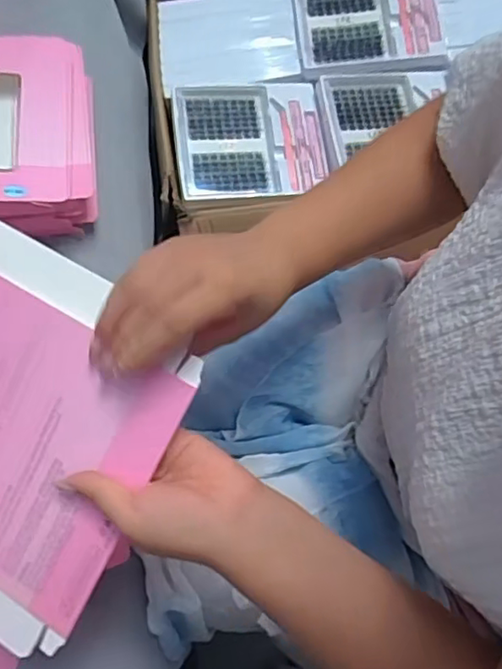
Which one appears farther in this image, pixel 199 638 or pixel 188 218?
pixel 188 218

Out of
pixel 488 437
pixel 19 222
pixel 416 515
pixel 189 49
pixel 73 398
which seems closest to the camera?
pixel 488 437

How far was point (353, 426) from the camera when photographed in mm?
565

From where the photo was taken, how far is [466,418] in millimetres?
296

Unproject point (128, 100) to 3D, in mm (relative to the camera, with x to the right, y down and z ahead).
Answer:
(-158, -301, 789)

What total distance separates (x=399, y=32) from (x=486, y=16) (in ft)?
0.40

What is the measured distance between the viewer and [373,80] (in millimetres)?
739

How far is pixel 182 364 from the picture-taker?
35.9cm

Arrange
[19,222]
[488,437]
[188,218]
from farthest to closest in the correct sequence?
[188,218] > [19,222] > [488,437]

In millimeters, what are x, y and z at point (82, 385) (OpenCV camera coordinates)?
(-103, 32, 371)

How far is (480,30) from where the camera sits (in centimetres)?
75.9

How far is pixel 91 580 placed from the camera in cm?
36.8

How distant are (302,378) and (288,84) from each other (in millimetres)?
409

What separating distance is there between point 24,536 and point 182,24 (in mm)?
660

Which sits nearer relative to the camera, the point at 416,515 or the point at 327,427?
the point at 416,515

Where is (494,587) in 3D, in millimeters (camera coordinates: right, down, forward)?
(117, 122, 281)

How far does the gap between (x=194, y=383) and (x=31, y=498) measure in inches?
5.16

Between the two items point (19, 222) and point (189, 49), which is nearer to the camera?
point (19, 222)

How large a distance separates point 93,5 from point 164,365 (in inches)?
21.16

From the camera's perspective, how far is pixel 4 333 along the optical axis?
0.39 meters

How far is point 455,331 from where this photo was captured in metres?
0.31

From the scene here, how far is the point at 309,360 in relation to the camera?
539 millimetres

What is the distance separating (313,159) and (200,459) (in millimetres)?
475
